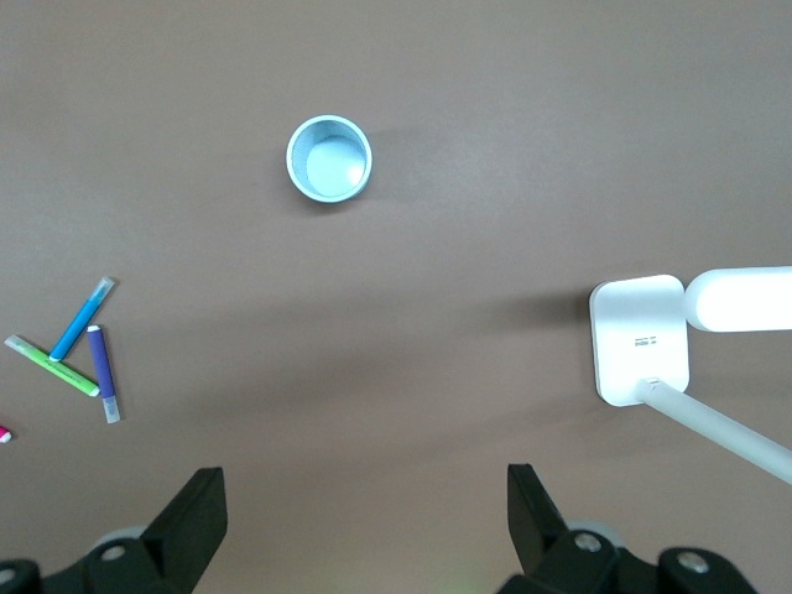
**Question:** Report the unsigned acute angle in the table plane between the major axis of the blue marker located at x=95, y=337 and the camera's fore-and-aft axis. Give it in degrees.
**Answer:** ~4 degrees

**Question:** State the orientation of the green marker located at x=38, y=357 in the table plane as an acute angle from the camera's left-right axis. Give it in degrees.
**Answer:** ~34 degrees

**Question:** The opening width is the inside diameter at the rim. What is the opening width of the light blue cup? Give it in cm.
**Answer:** ~8.3 centimetres

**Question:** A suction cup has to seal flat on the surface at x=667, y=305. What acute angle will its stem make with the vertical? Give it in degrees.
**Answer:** ~3 degrees

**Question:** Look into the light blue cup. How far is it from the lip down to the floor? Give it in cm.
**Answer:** ~9.2 centimetres

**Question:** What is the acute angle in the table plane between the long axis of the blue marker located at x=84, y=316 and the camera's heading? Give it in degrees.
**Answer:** ~38 degrees

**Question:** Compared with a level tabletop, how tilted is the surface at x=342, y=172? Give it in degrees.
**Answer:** ~2 degrees

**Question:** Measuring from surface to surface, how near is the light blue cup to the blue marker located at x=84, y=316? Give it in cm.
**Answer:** ~28.0 centimetres

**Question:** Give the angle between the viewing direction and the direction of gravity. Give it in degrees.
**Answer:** ~8 degrees

